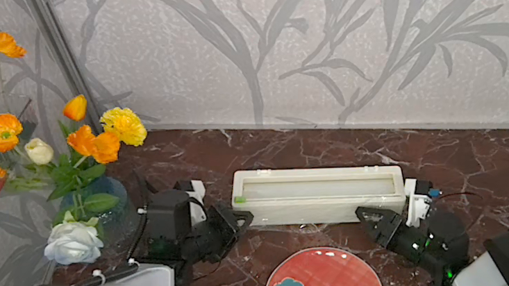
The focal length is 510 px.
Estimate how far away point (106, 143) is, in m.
0.76
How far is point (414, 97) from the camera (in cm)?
121.5
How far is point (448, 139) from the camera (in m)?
1.21
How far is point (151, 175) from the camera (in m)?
1.14
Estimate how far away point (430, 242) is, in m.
0.84
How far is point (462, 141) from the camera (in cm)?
120.8
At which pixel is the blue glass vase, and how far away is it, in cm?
(105, 200), 80.4 cm
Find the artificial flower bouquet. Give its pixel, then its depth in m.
(76, 240), 0.710 m
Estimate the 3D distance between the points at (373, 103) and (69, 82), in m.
0.69
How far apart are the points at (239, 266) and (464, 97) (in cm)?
65.6
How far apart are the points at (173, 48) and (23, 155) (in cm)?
43.3
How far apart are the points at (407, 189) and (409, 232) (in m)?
0.09
